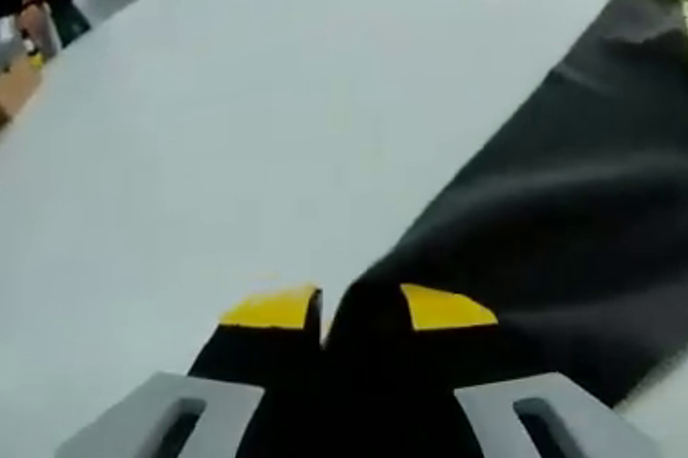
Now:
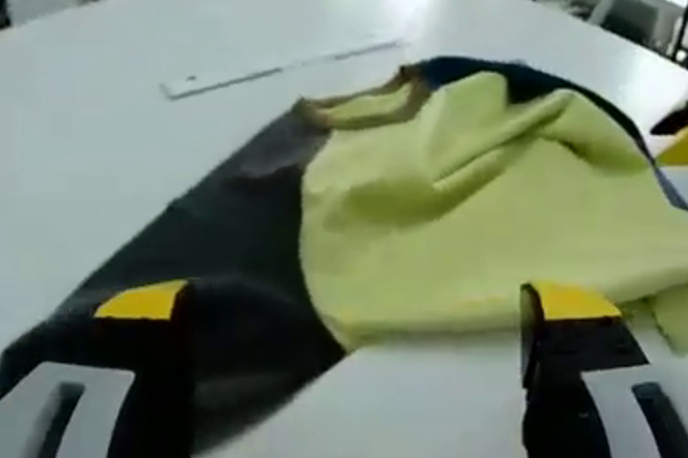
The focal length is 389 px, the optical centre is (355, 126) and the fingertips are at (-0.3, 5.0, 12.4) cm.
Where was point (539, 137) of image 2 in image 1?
out of view
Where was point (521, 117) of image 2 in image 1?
out of view
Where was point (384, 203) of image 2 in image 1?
out of view
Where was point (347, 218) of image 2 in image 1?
out of view
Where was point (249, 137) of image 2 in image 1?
[601, 7]
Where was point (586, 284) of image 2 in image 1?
out of view
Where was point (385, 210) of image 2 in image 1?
out of view
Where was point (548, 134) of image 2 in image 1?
out of view
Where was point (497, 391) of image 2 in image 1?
out of view
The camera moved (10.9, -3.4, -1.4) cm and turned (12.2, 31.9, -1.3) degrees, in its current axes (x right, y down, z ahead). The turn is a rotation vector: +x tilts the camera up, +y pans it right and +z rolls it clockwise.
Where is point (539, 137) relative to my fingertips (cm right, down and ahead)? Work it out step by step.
Match in image 1: out of view, so can't triangulate
Depth ≈ 27.5 cm
Right of the camera ≈ 14.2 cm
Down from the camera ≈ 0.9 cm
From the fingertips = (right, down, depth) - fingertips = (14.2, 0.9, 27.5) - (-0.3, 5.0, 12.4) = (14.5, -4.1, 15.1) cm
Would the fingertips close on that exact spot? no
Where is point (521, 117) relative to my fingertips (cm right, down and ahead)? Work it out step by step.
Match in image 1: out of view, so can't triangulate
Depth ≈ 28.1 cm
Right of the camera ≈ 12.8 cm
Down from the camera ≈ -0.7 cm
From the fingertips = (right, down, depth) - fingertips = (12.8, -0.7, 28.1) - (-0.3, 5.0, 12.4) = (13.1, -5.7, 15.7) cm
Would the fingertips close on that exact spot? no
